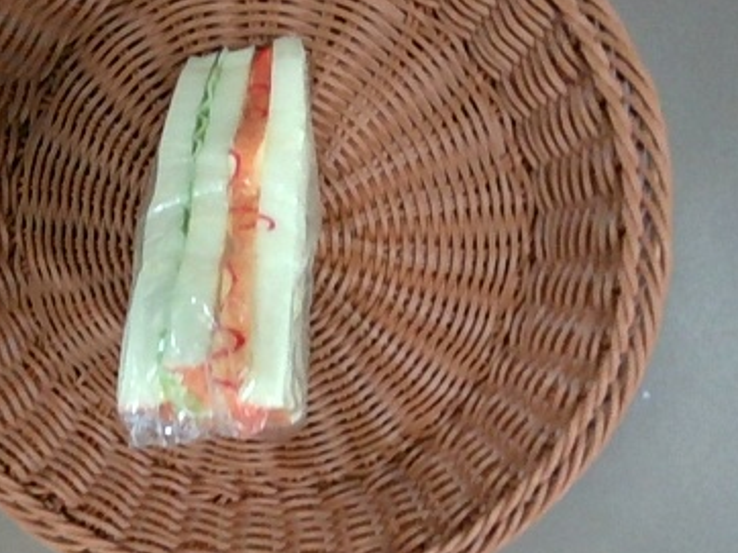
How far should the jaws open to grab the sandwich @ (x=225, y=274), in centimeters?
5.6 cm
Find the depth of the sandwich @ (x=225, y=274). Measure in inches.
9.3 in
